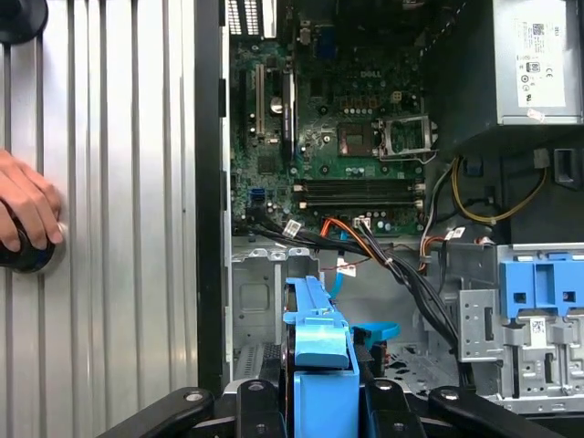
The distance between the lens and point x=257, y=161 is 44.3cm.
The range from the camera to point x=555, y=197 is 37.1cm.
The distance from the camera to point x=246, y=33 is 43.4cm.
